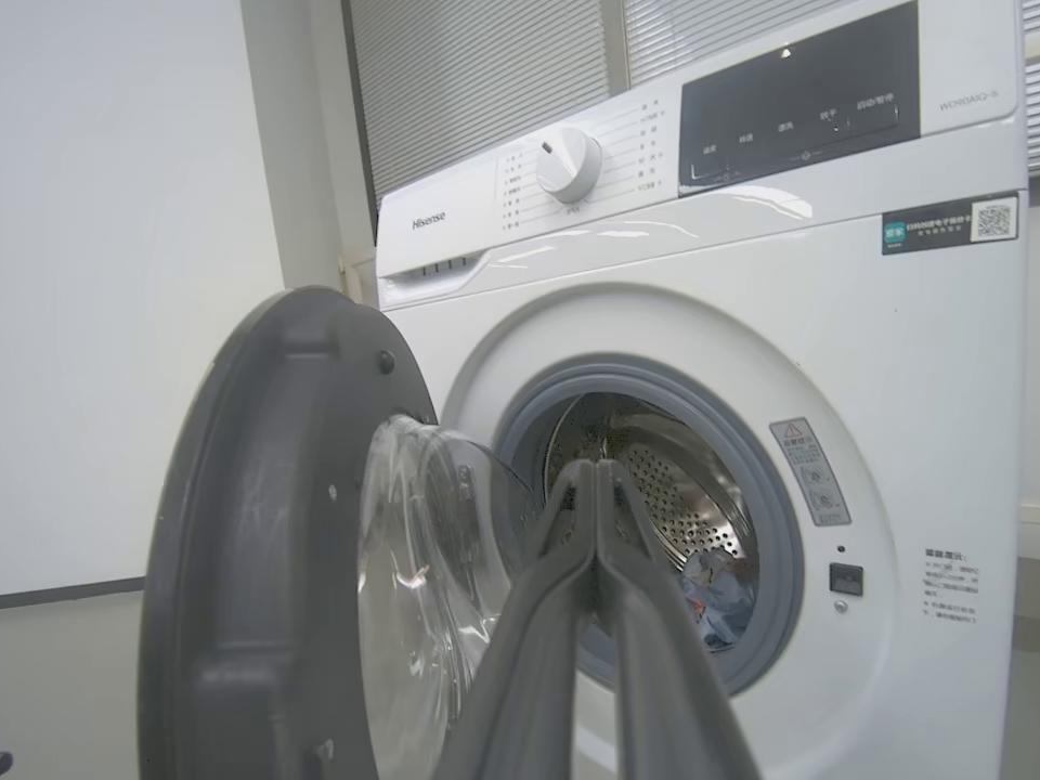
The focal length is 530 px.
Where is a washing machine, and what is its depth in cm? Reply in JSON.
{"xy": [702, 283], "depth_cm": 37.6}
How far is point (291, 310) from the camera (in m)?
0.260
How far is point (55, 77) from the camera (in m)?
1.227
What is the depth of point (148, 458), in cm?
144.9
